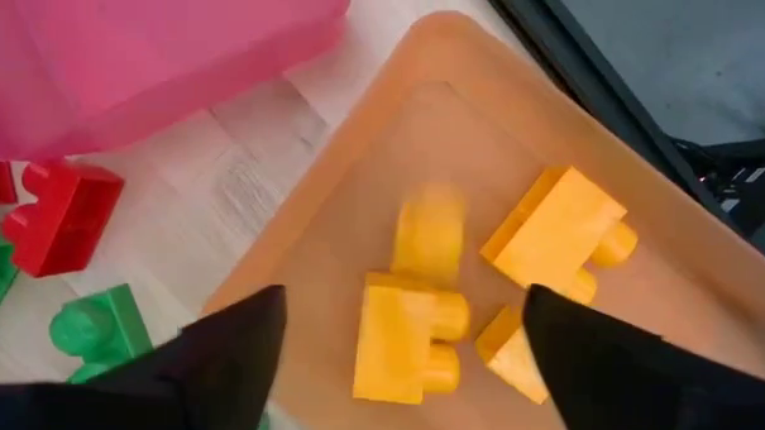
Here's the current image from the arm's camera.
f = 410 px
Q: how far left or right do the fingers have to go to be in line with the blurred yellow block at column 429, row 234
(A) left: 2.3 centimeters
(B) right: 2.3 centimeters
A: (B)
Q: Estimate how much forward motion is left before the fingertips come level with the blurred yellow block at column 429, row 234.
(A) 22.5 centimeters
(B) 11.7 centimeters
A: (B)
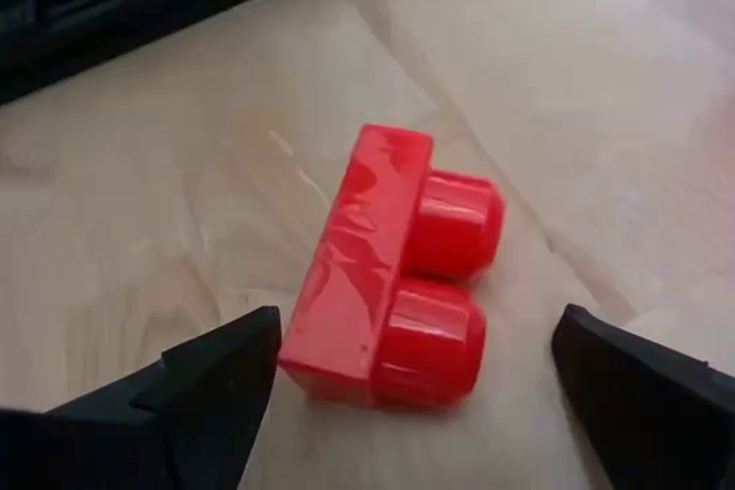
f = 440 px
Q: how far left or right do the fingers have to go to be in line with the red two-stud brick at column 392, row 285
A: Left: 0.8 centimeters
